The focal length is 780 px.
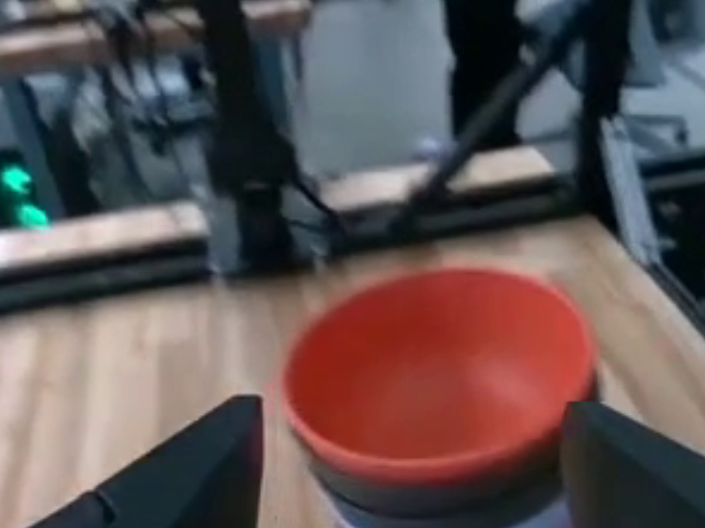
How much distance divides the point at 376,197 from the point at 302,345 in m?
0.51

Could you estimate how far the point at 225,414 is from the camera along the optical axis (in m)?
0.10

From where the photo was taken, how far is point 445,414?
409 millimetres

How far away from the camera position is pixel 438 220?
0.86m

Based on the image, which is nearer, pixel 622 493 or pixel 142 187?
pixel 622 493

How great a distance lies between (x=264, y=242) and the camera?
82.8 centimetres

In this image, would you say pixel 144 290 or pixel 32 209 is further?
pixel 32 209

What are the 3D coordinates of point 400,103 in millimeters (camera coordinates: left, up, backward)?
(-200, 665, -3272)

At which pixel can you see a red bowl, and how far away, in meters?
(436, 371), 0.419 meters

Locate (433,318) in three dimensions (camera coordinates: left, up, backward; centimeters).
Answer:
(-4.4, -3.0, -42.1)

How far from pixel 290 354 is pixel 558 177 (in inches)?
24.00

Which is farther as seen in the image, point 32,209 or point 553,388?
point 32,209

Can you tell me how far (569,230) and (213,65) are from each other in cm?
41.6

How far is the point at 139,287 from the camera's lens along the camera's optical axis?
819 mm

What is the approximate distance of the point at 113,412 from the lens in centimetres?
66.3

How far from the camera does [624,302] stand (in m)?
0.74

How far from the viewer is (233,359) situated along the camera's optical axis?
710 mm

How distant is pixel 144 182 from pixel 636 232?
1.60 metres
